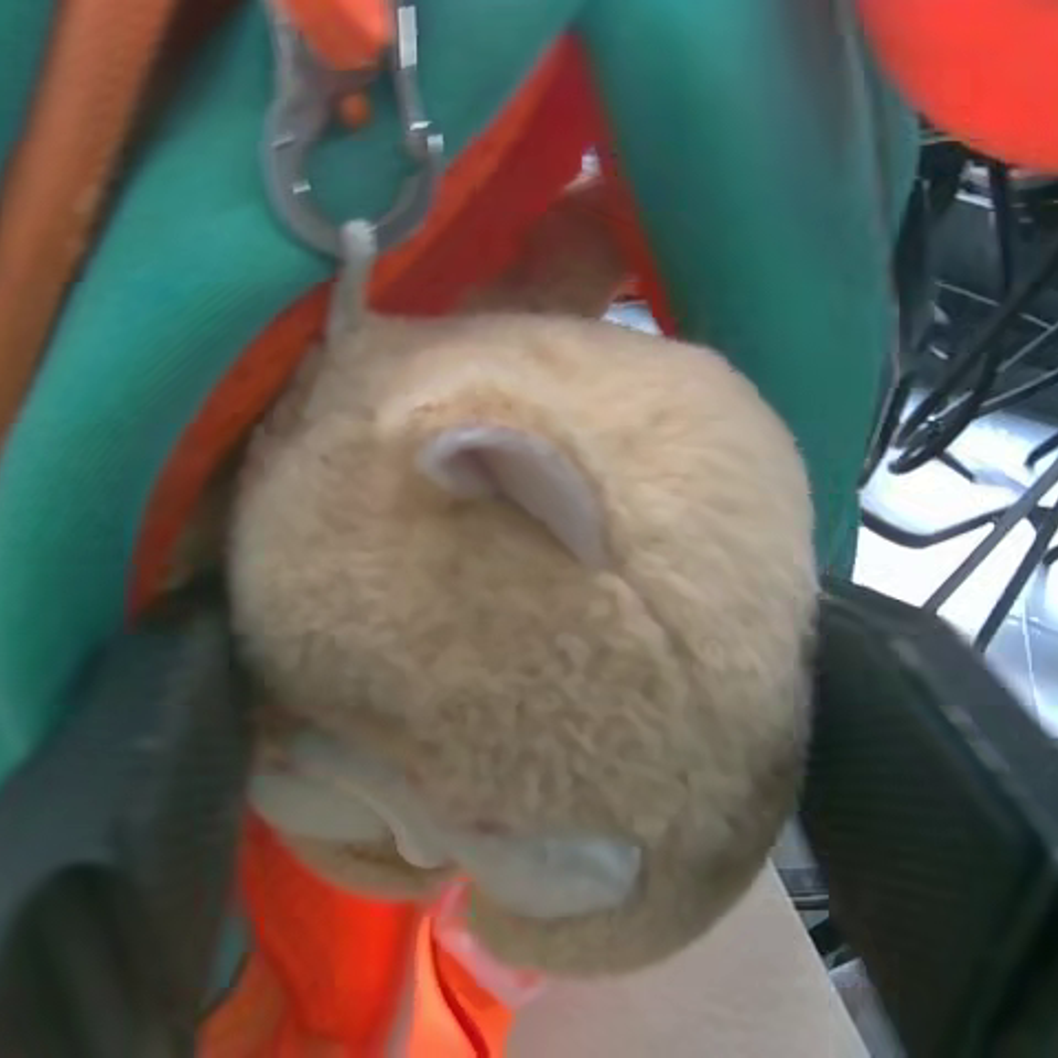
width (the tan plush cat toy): 64 mm
